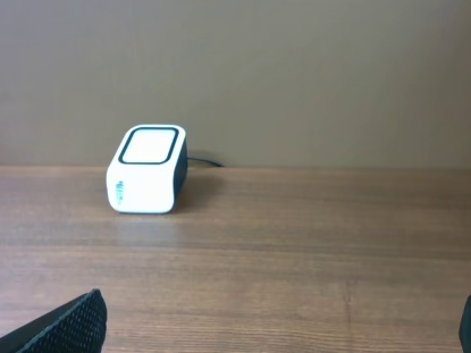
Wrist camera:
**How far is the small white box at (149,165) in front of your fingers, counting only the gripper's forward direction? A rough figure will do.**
Roughly 0.38 metres ahead of the tips.

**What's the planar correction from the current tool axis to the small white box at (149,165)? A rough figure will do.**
You'd move 0.18 metres to the left and 0.12 metres down.

